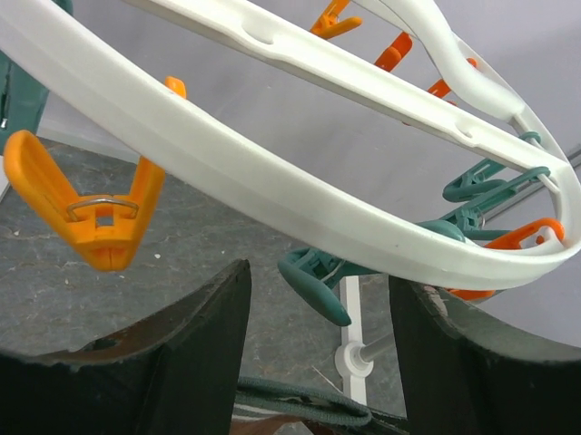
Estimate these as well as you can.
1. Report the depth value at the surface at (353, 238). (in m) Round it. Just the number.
0.10
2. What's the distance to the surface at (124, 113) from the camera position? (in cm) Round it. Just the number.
9
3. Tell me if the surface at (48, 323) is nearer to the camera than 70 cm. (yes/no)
Yes
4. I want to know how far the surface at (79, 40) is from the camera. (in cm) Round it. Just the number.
9
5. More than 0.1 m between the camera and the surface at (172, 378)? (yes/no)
No
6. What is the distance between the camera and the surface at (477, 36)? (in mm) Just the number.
522
